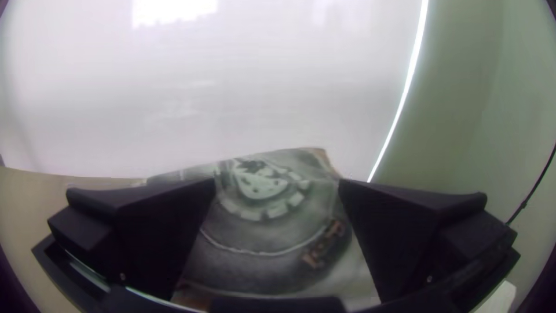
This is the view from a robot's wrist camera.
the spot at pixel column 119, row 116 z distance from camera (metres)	0.34
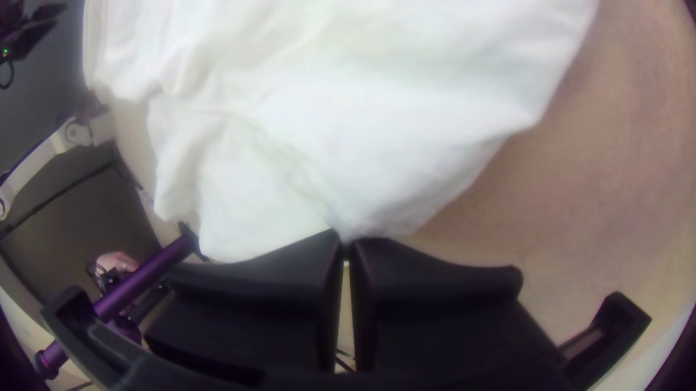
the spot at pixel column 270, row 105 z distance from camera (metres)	0.11
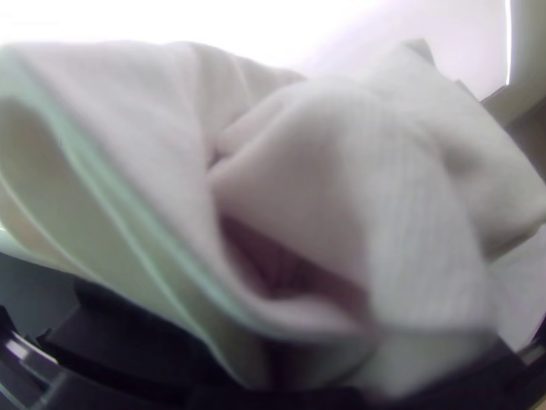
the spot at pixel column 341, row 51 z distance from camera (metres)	0.42
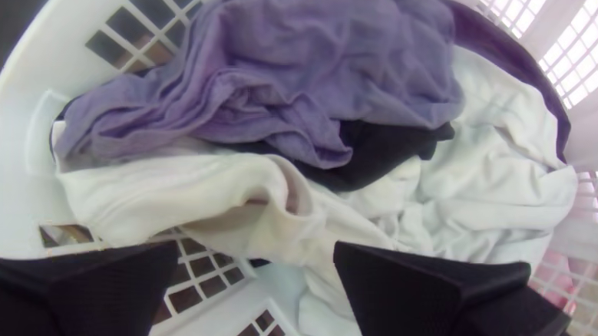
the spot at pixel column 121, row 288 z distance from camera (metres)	0.06
